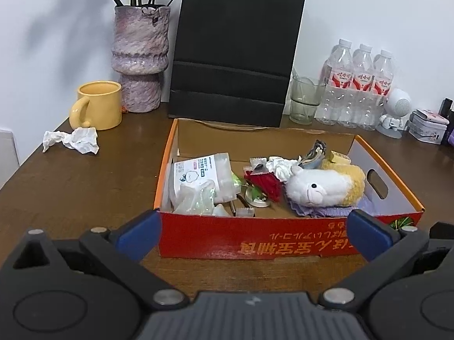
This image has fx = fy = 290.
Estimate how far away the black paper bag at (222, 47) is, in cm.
62.6
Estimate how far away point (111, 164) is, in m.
0.442
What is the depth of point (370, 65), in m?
0.712
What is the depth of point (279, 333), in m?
0.047
